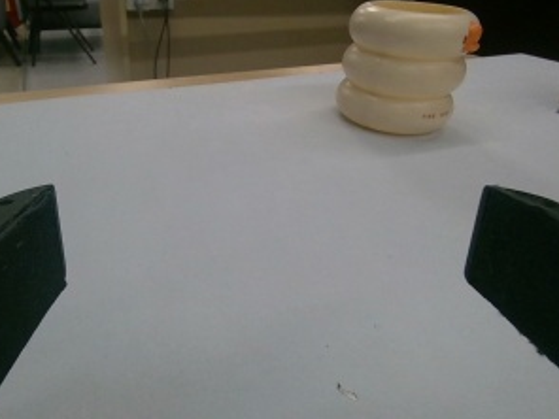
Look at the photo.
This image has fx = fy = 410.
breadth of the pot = 4 inches
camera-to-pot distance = 13 inches
